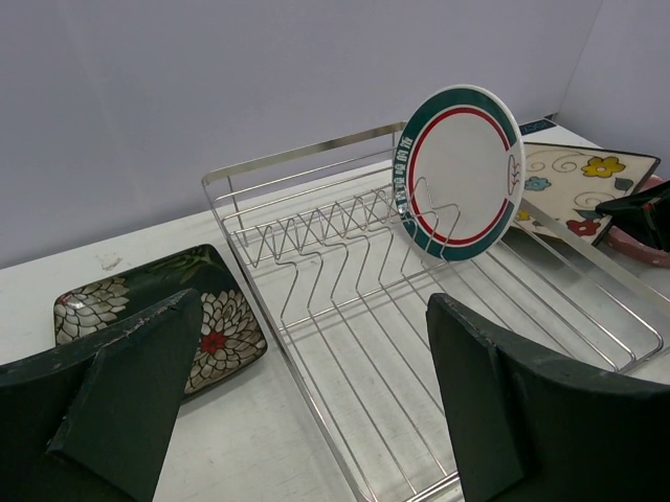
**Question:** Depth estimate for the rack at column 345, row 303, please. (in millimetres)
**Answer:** Somewhere near 486mm.

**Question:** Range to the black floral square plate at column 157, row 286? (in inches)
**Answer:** Close to 19.4in.

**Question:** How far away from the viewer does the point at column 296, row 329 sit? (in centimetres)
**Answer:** Its depth is about 46.3cm.

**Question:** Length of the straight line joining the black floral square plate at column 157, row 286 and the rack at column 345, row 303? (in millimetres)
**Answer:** 228mm

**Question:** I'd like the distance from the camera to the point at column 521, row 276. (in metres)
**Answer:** I'd say 0.516m.

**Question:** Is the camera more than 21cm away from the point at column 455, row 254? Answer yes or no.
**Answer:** Yes.

